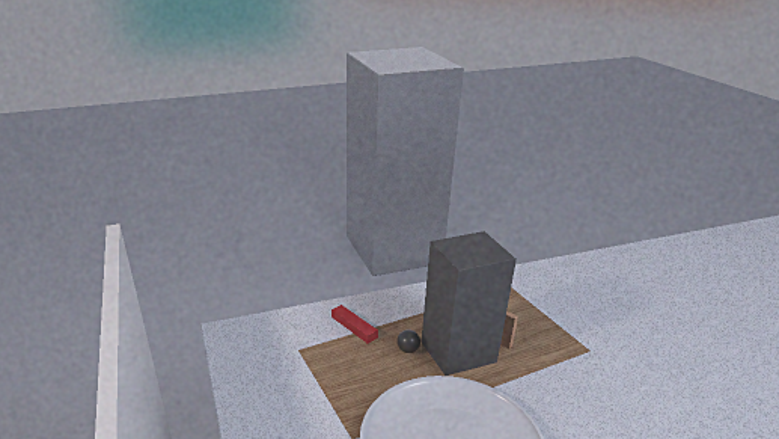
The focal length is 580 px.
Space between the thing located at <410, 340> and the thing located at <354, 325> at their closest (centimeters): 4.0
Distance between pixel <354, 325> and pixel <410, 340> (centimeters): 11.1
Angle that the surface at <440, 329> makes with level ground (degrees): 90
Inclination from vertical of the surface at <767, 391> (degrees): 90
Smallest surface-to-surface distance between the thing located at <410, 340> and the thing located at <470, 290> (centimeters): 1.1
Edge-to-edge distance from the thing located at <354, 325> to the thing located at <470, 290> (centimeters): 7.6
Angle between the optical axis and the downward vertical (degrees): 62
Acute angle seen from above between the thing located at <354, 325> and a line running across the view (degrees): 46
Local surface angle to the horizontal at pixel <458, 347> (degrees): 90
